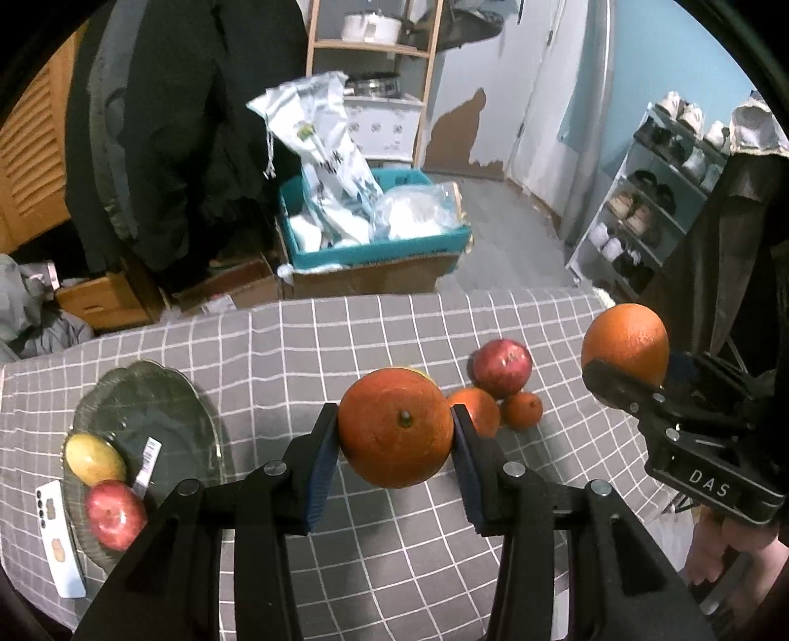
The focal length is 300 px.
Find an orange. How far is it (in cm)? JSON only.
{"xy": [396, 428], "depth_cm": 9.0}
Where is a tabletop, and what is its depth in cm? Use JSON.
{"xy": [296, 345], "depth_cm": 32.4}
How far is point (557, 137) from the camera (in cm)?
125.9
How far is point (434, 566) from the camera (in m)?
0.215
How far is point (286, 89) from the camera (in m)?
0.340
